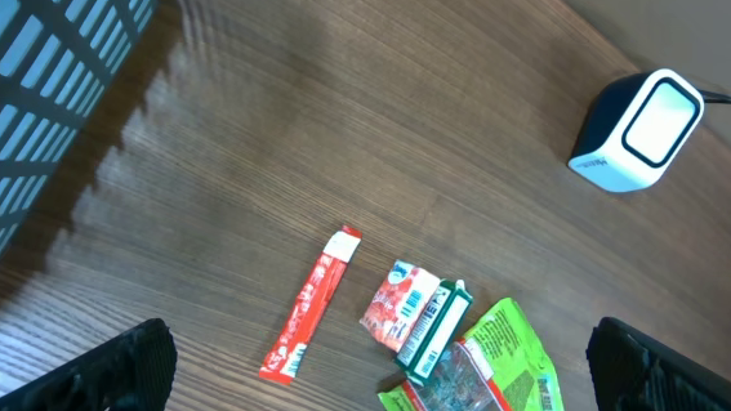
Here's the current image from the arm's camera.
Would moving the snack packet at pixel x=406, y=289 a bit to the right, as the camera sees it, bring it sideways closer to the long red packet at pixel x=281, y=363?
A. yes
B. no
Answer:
B
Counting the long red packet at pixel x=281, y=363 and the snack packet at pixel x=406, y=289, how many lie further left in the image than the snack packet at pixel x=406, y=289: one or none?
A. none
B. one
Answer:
B
